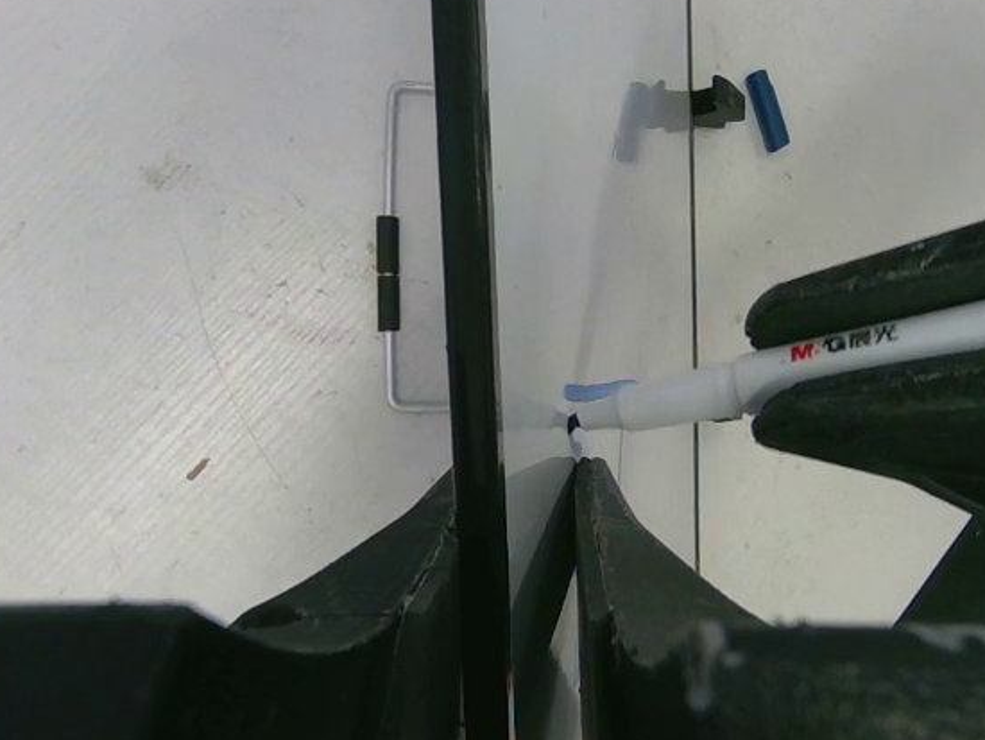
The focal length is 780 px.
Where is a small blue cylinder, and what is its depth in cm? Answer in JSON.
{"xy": [770, 110], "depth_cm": 40.0}
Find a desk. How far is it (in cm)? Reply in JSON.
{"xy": [76, 303], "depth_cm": 32.8}
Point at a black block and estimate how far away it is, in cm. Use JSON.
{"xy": [706, 106], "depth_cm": 37.0}
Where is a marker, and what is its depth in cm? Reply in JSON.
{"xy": [808, 368], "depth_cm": 11.3}
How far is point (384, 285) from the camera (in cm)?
35.7
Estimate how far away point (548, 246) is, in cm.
12.8
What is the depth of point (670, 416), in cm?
12.7
